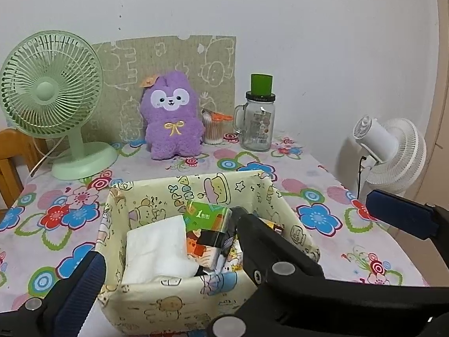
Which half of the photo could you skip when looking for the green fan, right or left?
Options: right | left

right

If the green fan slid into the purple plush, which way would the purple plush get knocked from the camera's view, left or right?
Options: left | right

right

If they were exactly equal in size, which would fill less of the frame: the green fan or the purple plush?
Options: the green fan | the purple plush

the purple plush

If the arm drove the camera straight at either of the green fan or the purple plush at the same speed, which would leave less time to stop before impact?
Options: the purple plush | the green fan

the green fan

